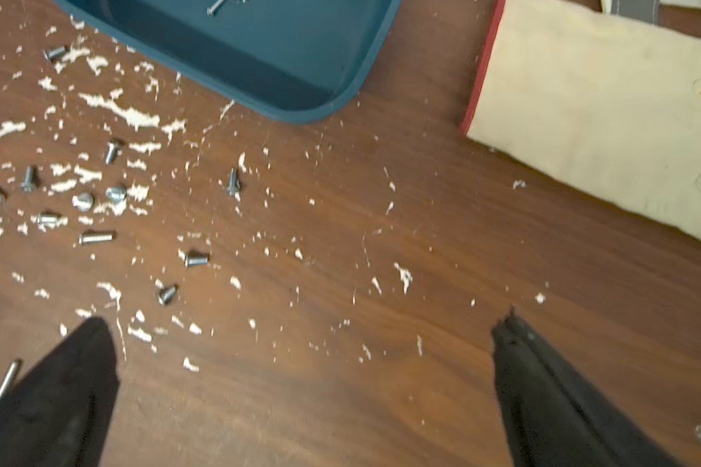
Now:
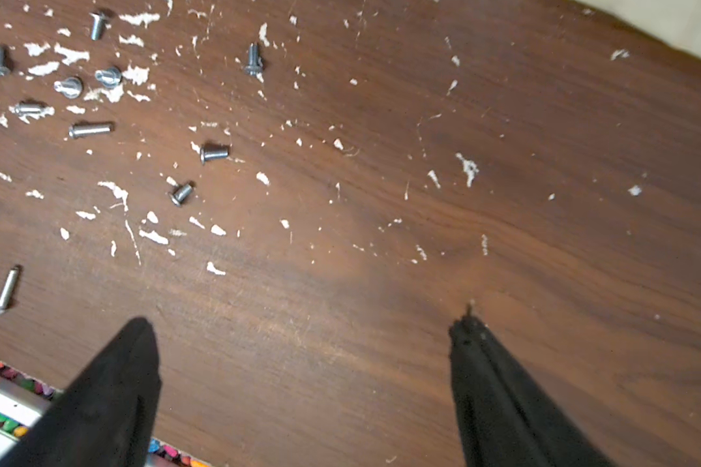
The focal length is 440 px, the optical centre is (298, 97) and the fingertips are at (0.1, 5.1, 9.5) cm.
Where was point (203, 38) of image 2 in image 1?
[194, 163]
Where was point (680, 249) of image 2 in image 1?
[582, 351]
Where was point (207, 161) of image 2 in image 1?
[190, 267]
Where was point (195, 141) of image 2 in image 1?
[182, 249]
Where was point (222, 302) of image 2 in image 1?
[194, 397]
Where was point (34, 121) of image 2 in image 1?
[50, 230]
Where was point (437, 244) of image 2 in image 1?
[380, 344]
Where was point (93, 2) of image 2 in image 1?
[109, 134]
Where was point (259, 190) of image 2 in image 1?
[232, 293]
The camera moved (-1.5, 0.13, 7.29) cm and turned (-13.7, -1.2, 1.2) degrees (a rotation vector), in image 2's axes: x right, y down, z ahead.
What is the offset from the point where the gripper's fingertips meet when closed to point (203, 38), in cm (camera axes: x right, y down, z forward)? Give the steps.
Match in image 1: (194, 163)
Lens distortion: small, but non-square pixels can throw off triangulation
Depth: about 26.1 cm
Right of the camera: about -5.6 cm
Down from the camera: about -3.3 cm
From the fingertips = (right, down, depth) - fingertips = (-5.6, -3.3, 26.1) - (0.1, 5.1, 9.5) = (-5.7, -8.4, 16.6) cm
Is that point where the fingertips would close? no
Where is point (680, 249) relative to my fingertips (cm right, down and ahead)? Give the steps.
Match in image 1: (582, 351)
Lens distortion: small
With the camera's turn undone = (582, 351) rotated by (13.7, 1.2, -1.2) degrees = (570, 223)
Parallax in x = 570 - 680 = -110 px
Pixels from centre = 570 - 298 = 272 px
Depth = (focal length * move right - pixels from centre * move ahead) / parallax = (440 * (-1.5) - 272 * 7.29) / (-110) = (-660 - 1982.88) / (-110) = -2642.88 / (-110) = 24.0 cm
Right of the camera: about 20.9 cm
Down from the camera: about 7.8 cm
From the fingertips = (right, down, depth) - fingertips = (20.9, 7.8, 24.0) - (0.1, 5.1, 9.5) = (20.8, 2.7, 14.5) cm
Is that point where the fingertips would close? no
